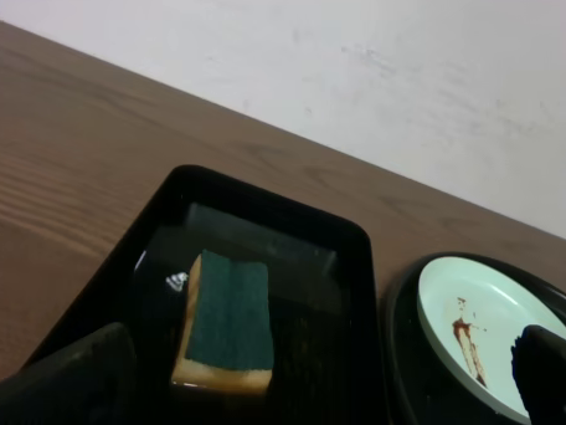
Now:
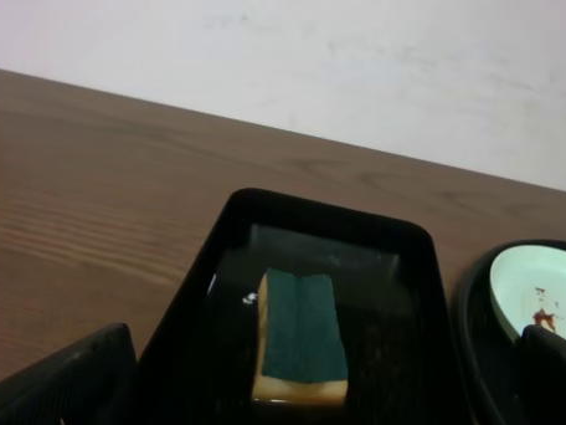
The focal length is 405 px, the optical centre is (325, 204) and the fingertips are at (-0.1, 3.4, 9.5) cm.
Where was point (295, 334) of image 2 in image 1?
[224, 320]
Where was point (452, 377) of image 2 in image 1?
[373, 374]
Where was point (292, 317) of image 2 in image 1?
[223, 302]
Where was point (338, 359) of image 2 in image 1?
[265, 349]
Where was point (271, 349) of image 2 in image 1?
[197, 333]
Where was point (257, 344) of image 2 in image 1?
[183, 326]
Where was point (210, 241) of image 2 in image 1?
[144, 215]
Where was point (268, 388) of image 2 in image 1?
[190, 372]
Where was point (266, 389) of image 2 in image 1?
[187, 373]
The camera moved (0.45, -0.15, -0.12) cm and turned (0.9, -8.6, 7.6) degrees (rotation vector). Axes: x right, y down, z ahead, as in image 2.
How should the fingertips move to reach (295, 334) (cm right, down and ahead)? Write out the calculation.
Same point in image 1: (224, 320)
Lens distortion: small
Without the rotation = (224, 320) rotated by (-0.9, 8.6, -7.6) degrees = (302, 332)
Disparity in x = 302 - 295 = 7 px, too small to triangulate
Estimated depth ≈ 25.5 cm
Right of the camera = (x - centre x) × depth / focal length = (295 - 325) × 25.5 / 405 = -1.9 cm
Down from the camera = (y - centre y) × depth / focal length = (334 - 204) × 25.5 / 405 = 8.2 cm
From the fingertips = (right, down, depth) - fingertips = (-1.9, 8.2, 25.5) - (-0.1, 3.4, 9.5) = (-1.8, 4.8, 16.0) cm
Between the fingers? no
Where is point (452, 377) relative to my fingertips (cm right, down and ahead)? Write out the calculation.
Same point in image 1: (373, 374)
Lens distortion: small
Without the rotation = (373, 374) rotated by (-0.9, 8.6, -7.6) degrees = (460, 375)
Disparity in x = 460 - 452 = 8 px, too small to triangulate
Estimated depth ≈ 25.5 cm
Right of the camera = (x - centre x) × depth / focal length = (452 - 325) × 25.5 / 405 = 8.0 cm
Down from the camera = (y - centre y) × depth / focal length = (377 - 204) × 25.5 / 405 = 10.9 cm
From the fingertips = (right, down, depth) - fingertips = (8.0, 10.9, 25.5) - (-0.1, 3.4, 9.5) = (8.1, 7.5, 16.0) cm
Between the fingers? no
